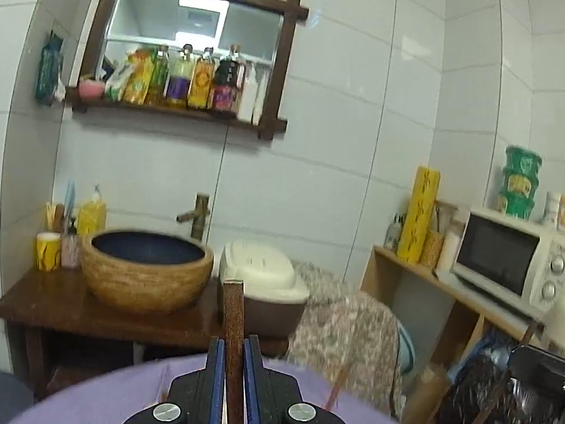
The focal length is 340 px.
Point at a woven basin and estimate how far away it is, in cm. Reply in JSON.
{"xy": [147, 270], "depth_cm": 79.5}
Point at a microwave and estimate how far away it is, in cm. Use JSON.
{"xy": [507, 259], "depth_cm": 78.6}
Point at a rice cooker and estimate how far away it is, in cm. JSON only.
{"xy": [261, 281], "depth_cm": 79.3}
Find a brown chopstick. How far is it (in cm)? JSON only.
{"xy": [233, 320], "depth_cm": 11.8}
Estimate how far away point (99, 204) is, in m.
1.083
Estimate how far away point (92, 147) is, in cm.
107.4
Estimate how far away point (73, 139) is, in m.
1.052
